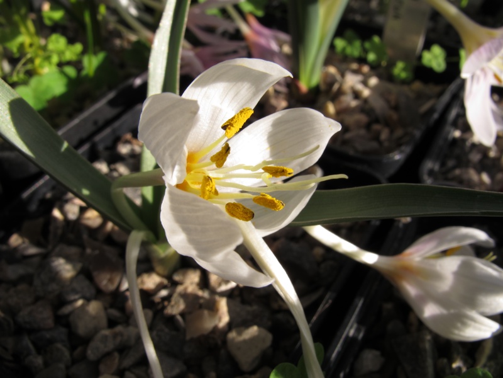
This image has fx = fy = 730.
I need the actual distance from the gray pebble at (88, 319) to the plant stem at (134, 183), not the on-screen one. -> That's roughly 0.044 meters.
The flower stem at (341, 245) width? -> That'd be about 0.003 meters.
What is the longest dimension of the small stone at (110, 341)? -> close to 0.012 meters
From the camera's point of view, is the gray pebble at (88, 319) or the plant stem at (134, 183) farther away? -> That's the gray pebble.
